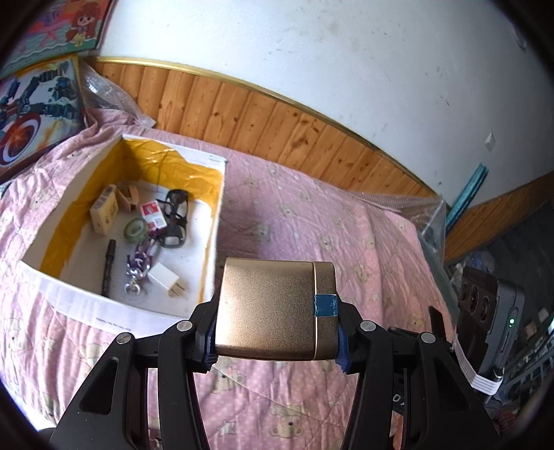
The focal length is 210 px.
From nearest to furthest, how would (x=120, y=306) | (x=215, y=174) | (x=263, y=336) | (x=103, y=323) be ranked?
(x=263, y=336)
(x=120, y=306)
(x=103, y=323)
(x=215, y=174)

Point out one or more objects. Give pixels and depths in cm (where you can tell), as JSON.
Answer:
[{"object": "headboard-side toy boxes", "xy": [37, 103]}, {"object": "gold brushed-metal case", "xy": [273, 311], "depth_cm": 8.2}, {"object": "bed", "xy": [311, 221], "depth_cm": 57.1}, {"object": "open box", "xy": [215, 193]}, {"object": "charger plug", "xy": [166, 278], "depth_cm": 27.4}]

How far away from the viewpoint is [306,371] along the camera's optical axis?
0.279m

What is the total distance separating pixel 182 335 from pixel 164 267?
252 millimetres

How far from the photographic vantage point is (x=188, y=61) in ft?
1.491

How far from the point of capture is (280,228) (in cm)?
49.8

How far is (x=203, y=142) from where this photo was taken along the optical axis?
24.67 inches

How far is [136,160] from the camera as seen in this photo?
1.118ft

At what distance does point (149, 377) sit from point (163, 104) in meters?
0.712

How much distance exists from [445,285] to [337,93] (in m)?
0.901

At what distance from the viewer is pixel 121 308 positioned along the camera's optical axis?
14.0 cm

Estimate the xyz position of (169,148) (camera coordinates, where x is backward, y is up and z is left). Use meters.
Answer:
(-0.340, 0.149, 0.192)

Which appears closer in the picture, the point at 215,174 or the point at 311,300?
the point at 311,300

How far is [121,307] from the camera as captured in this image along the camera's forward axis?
5.45 inches

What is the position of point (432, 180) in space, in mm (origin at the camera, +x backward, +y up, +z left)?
(-816, 240, -773)

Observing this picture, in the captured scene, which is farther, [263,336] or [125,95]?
[125,95]

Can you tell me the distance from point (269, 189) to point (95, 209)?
1.462 ft

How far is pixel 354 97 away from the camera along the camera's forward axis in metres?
0.575
